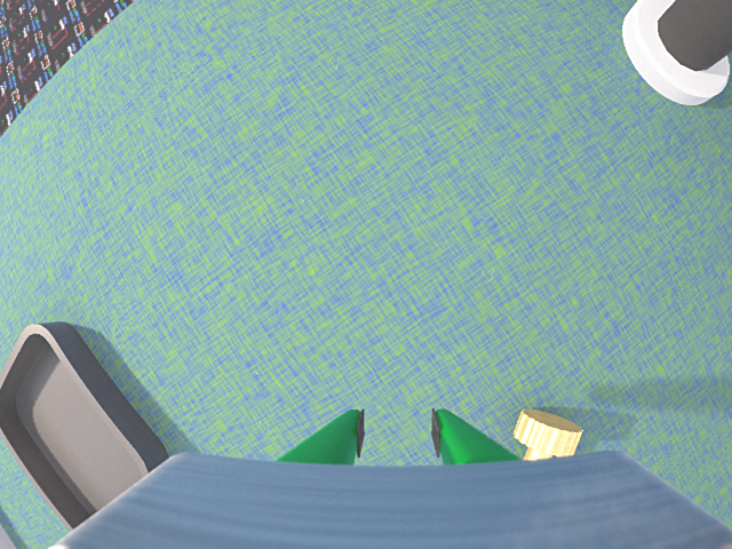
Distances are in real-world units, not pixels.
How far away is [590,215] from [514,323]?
8.3 centimetres

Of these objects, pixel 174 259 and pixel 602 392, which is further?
pixel 174 259

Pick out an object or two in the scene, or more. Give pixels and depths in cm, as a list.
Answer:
- tray [69,424]: 26.4 cm
- bolt [547,435]: 20.1 cm

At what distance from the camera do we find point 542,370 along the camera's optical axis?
0.237m

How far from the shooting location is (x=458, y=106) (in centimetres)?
24.5

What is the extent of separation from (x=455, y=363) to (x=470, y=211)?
0.090m

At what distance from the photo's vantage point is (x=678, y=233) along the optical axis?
0.229 metres

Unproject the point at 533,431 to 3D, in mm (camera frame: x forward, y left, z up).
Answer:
(206, -89, -85)

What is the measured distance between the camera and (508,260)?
0.241m

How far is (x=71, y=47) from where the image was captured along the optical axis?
1.181 m

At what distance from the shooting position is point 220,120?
25.9cm

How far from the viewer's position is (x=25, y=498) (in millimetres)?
274

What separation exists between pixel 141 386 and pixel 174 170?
147 mm

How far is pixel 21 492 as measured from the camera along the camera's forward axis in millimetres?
275

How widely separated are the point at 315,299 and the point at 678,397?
9.92 inches

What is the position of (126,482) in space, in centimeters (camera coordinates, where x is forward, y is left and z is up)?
(25.9, 18.1, -15.3)
